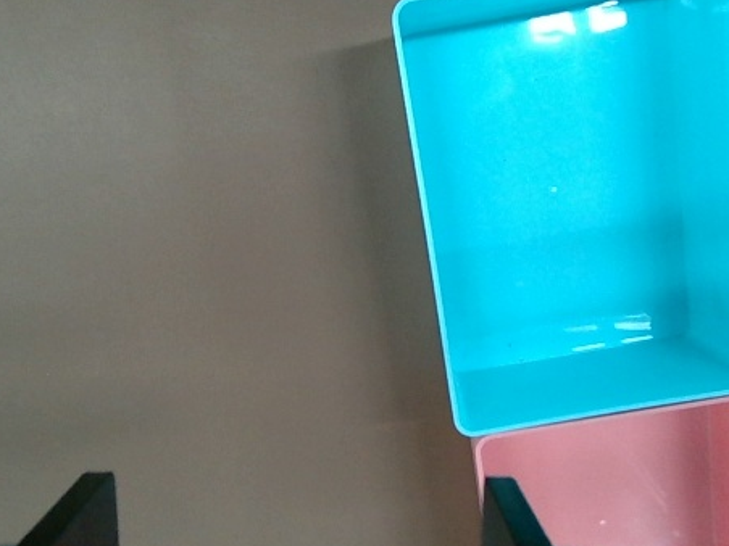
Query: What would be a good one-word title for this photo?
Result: Containers
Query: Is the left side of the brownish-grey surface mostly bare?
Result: Yes, mostly bare
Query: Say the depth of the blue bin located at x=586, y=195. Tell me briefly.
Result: I'd say 54.1 cm.
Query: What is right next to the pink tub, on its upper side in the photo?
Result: The blue tub
